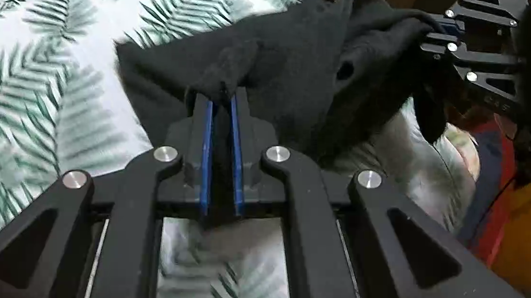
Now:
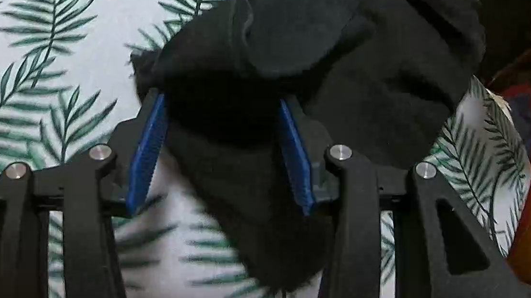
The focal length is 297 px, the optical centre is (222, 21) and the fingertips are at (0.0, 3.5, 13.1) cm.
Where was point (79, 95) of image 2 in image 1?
[79, 69]
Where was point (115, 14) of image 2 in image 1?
[110, 21]
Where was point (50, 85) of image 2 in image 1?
[59, 61]
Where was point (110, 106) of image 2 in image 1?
[99, 78]
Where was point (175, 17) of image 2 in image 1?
[151, 27]
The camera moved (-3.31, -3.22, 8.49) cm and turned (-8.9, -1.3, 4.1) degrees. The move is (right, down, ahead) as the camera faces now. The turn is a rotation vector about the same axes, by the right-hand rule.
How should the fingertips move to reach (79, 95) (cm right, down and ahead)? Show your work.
In image 1: (79, 69)
Lens distortion: large, but it has little effect on this depth
Corrected for the turn = (79, 69) rotated by (8.9, 1.3, -4.1) degrees = (91, 32)
Shift in y = 32 - 95 = -63 px
Pixels from centre = 32 - 21 = 11 px
Depth = (focal length * move down - pixels from centre * move ahead) / shift = (297 * (-3.22) - 11 * 8.49) / (-63) = (-956.34 - 93.39) / (-63) = -1049.73 / (-63) = 16.7 cm
Right of the camera ~ -9.0 cm
Down from the camera ~ 4.7 cm
From the fingertips = (right, down, depth) - fingertips = (-9.0, 4.7, 16.7) - (0.0, 3.5, 13.1) = (-9.0, 1.2, 3.6) cm
Between the fingers? no
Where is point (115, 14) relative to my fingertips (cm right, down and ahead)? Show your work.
In image 1: (110, 21)
Lens distortion: small
Corrected for the turn = (110, 21) rotated by (8.9, 1.3, -4.1) degrees = (115, -17)
Shift in y = -17 - 14 = -31 px
Pixels from centre = -17 - 21 = -38 px
Depth = (focal length * move down - pixels from centre * move ahead) / shift = (297 * (-3.22) - (-38) * 8.49) / (-31) = (-956.34 - (-322.62)) / (-31) = -633.72 / (-31) = 20.4 cm
Right of the camera ~ -7.7 cm
Down from the camera ~ -0.5 cm
From the fingertips = (right, down, depth) - fingertips = (-7.7, -0.5, 20.4) - (0.0, 3.5, 13.1) = (-7.7, -4.0, 7.3) cm
Between the fingers? no
